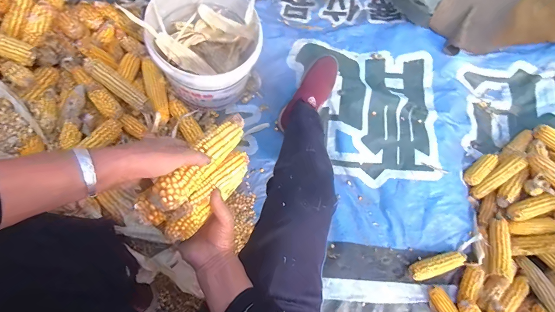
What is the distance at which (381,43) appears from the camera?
1.000 metres

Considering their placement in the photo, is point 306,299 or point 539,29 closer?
point 306,299

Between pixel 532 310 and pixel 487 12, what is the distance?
3.050 feet

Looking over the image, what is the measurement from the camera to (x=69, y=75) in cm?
84.2

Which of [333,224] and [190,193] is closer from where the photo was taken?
[190,193]

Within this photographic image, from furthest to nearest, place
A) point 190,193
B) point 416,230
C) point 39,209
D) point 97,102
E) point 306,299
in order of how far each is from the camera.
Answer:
point 416,230 > point 97,102 > point 306,299 > point 190,193 > point 39,209

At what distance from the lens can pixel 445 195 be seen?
905mm

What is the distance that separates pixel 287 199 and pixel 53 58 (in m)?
0.731

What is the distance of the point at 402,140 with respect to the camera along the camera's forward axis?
92.7 cm

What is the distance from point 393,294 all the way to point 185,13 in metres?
0.956

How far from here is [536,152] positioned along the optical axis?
0.888 metres

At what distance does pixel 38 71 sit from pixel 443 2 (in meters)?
1.220

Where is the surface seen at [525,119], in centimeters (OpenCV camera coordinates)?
(83.4, -12.1, 100.3)

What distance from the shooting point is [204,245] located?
460 mm

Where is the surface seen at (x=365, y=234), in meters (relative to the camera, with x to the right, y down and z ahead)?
(0.270, 0.238, 0.917)

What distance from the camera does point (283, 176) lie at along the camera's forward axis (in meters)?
0.574

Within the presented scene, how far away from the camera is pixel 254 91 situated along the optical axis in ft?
3.131

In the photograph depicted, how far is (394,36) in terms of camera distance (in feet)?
3.278

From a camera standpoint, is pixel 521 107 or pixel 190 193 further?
pixel 521 107

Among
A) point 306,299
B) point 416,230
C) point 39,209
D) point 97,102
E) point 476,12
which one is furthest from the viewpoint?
point 476,12

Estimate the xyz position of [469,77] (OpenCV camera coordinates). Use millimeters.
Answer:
(642, -263, 1005)

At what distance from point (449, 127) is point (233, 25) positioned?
0.715 meters

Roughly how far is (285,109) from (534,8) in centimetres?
87.9
